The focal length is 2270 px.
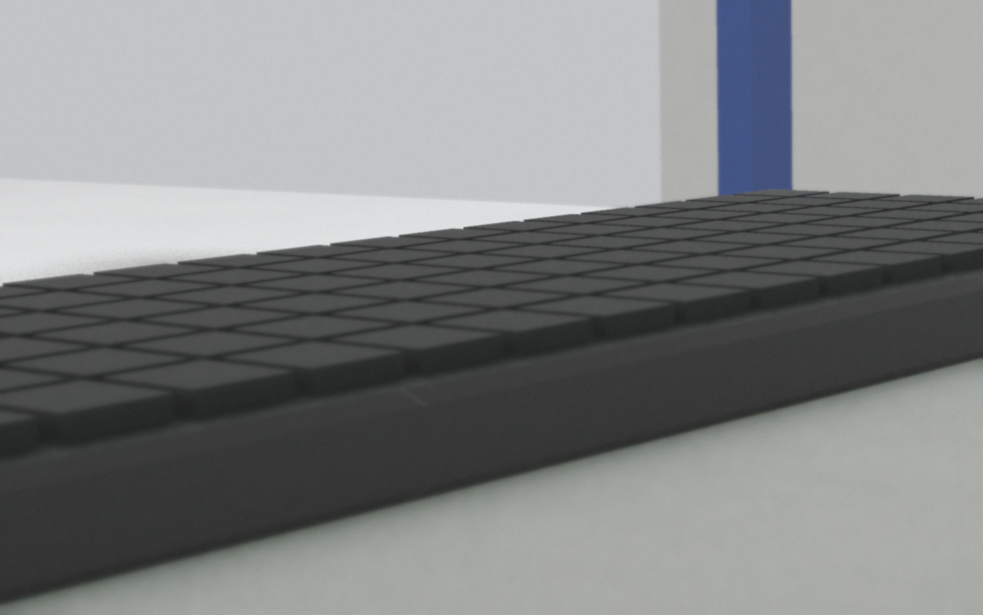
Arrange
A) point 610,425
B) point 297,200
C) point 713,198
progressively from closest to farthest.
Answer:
point 610,425, point 713,198, point 297,200

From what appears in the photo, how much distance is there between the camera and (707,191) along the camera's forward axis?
4.96 m

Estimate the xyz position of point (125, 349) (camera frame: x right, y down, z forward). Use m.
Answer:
(-0.048, 0.005, 0.295)

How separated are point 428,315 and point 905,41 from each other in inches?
163.44

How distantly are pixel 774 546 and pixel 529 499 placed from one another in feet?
0.12

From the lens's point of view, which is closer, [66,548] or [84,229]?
[66,548]

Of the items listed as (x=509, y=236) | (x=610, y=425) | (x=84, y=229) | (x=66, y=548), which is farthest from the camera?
(x=84, y=229)

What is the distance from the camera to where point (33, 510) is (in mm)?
230

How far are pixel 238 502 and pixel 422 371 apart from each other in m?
0.04

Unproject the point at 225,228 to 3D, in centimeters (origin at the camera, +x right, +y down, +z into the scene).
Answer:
(-7.8, -2.3, 66.2)

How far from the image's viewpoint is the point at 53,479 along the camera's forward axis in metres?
0.23

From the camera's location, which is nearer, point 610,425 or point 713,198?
point 610,425

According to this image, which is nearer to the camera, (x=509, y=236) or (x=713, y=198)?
(x=509, y=236)

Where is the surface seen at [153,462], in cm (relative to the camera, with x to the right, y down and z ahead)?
(-3.6, 1.6, 24.2)

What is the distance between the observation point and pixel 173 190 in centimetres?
82.7

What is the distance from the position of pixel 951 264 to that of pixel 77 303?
0.485 ft

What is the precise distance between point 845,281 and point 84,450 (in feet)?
0.52

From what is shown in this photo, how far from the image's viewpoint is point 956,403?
0.34 meters

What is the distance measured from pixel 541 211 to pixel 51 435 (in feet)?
1.50

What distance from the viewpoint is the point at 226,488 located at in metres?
0.25

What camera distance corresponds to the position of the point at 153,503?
242 mm

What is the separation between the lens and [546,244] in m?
0.42

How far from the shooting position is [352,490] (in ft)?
0.87
